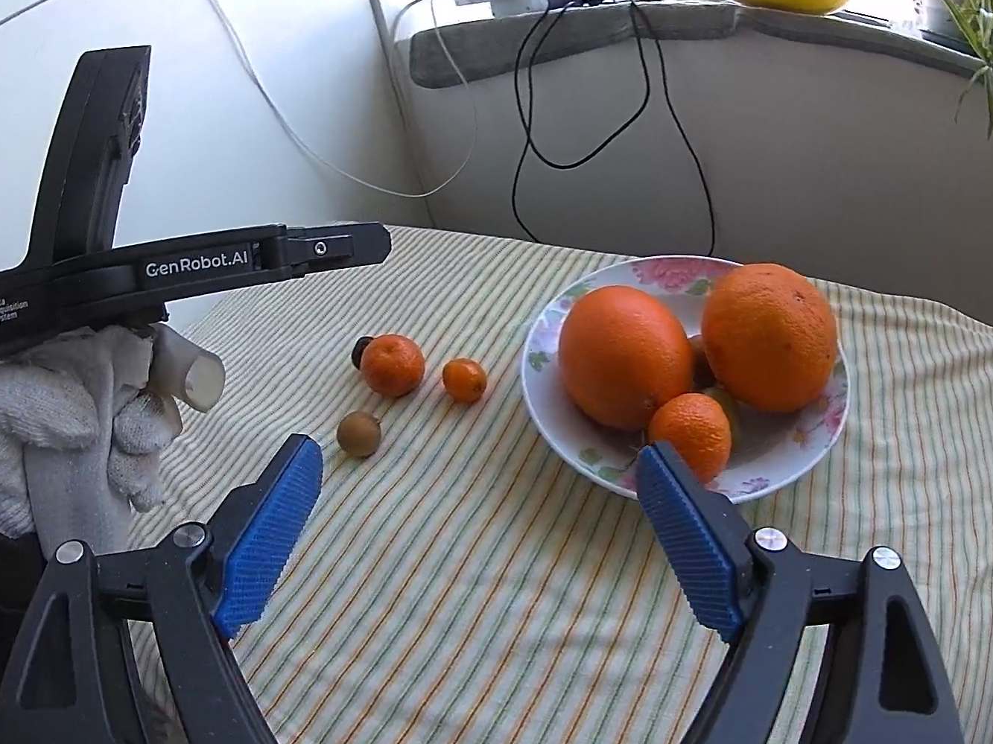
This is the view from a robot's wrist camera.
For an observer opposite the camera and looking at it, does the dark small fruit at pixel <361, 348> appear to the right of the small mandarin at pixel <690, 436>?
yes
If someone said the small mandarin at pixel <690, 436> is farther from the camera than the brown round fruit at pixel <359, 433>, would they be right or wrong?
wrong
To move the small mandarin at pixel <690, 436> closer to the middle of the picture, which way would it have to go, left or right?
left
